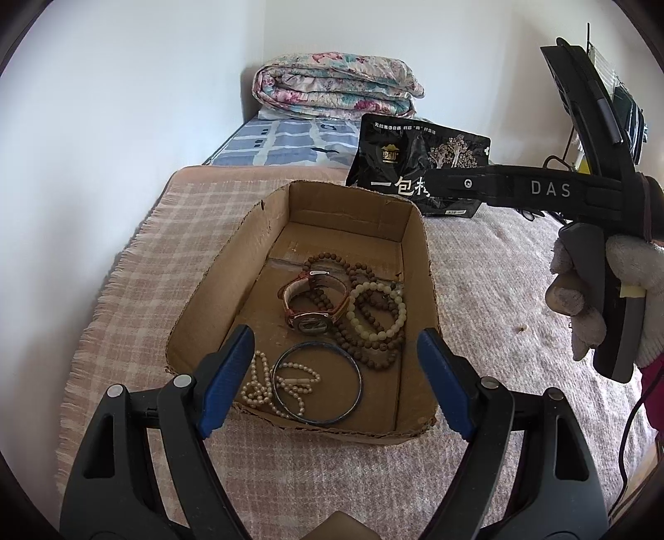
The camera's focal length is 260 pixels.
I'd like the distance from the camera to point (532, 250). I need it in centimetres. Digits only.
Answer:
36.2
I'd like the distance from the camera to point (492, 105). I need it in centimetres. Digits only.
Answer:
133.2
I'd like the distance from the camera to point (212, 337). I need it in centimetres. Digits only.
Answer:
18.7
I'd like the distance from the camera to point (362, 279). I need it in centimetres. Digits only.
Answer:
26.9
